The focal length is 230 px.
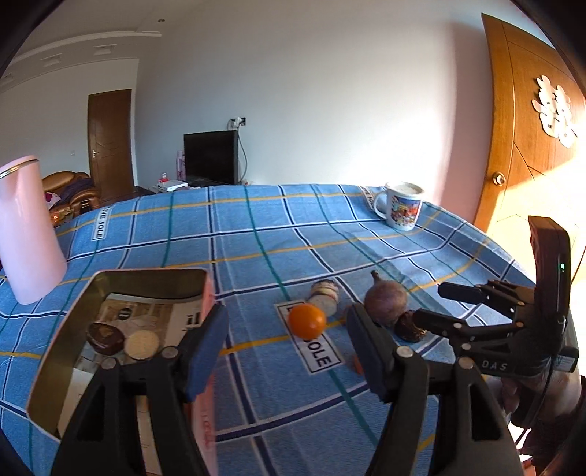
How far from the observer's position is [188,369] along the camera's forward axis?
0.07 m

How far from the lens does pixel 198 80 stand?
1.67 meters

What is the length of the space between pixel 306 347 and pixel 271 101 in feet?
5.36

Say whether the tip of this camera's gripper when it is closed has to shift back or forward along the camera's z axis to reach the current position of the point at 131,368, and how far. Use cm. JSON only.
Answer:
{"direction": "back", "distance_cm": 6.6}

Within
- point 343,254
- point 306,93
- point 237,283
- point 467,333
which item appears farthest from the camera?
point 306,93

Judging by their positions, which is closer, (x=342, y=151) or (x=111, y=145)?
(x=342, y=151)

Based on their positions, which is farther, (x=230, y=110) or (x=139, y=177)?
(x=139, y=177)

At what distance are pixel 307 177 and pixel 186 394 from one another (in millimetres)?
1480

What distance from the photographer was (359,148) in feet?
3.78

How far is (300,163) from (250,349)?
140.5 centimetres

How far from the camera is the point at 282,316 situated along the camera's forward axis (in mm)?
233

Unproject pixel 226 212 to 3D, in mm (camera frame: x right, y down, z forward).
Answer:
(-116, -73, 415)

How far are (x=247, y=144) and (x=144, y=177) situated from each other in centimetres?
275.8

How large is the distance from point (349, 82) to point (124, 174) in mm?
4141

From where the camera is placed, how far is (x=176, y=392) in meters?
0.06

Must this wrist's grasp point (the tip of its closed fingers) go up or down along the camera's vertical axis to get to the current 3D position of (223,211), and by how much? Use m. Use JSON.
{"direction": "up", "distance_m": 0.109}

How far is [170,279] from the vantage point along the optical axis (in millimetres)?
220

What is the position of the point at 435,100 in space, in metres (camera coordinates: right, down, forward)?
(0.763, -0.767, 0.761)

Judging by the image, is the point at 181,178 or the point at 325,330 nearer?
the point at 325,330

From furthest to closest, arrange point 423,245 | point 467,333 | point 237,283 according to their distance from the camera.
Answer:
point 423,245 > point 237,283 > point 467,333

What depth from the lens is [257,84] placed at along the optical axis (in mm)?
1342

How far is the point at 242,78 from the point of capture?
4.555ft

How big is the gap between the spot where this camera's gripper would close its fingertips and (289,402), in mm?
85

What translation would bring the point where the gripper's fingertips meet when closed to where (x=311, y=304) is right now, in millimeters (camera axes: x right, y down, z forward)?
(25, 17, 81)

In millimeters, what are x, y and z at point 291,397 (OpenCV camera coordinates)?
(4, 117, 150)

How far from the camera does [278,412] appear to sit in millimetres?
137

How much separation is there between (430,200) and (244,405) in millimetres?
1257
